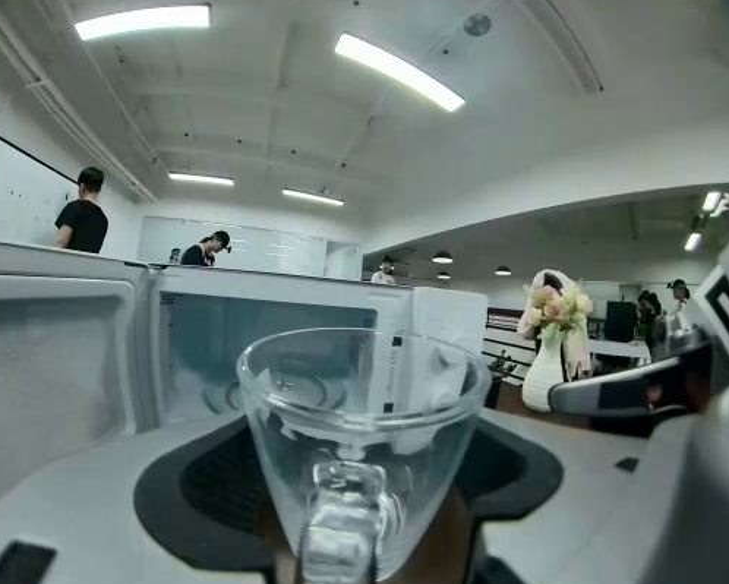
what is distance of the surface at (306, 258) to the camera Close to 534.3 centimetres.
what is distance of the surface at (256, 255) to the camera Close to 482.0 centimetres.
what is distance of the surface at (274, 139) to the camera Close to 361.0 centimetres.
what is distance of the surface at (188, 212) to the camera Close to 410.5 centimetres.
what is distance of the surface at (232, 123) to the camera Close to 301.2 centimetres.
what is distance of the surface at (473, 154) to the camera Close to 293.2 centimetres.
